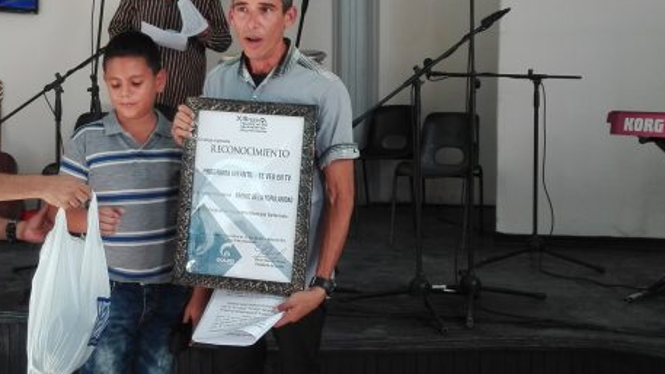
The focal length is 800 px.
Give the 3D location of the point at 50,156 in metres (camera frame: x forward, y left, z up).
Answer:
(5.30, 1.91, 0.20)

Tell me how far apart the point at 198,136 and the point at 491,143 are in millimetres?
4631

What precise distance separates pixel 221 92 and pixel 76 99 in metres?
3.33

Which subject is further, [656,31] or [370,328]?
[656,31]

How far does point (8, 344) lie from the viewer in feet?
10.8

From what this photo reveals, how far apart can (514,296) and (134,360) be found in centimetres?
212

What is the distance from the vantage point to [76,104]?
205 inches

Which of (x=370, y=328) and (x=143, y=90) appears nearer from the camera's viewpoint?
(x=143, y=90)

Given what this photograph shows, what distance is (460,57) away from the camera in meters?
6.34

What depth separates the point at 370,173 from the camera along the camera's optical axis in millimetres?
6504

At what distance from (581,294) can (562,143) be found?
4.99 ft

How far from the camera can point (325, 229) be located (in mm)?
2142

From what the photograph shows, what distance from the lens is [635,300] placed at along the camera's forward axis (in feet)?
12.5

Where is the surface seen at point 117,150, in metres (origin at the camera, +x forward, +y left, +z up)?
(2.09, 0.57, 0.10)

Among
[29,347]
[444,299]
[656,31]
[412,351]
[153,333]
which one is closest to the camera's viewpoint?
[29,347]

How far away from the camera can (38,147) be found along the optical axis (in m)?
5.29

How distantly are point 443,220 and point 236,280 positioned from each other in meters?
4.11

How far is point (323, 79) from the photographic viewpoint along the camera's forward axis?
2.12m

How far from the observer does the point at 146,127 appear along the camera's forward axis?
215cm

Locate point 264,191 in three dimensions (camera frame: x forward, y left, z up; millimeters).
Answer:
(1998, 171, -11)

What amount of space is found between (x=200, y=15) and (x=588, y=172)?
2.75 m

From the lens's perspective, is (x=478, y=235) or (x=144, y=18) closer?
(x=144, y=18)

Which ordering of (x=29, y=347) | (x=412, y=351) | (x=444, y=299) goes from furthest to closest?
(x=444, y=299)
(x=412, y=351)
(x=29, y=347)
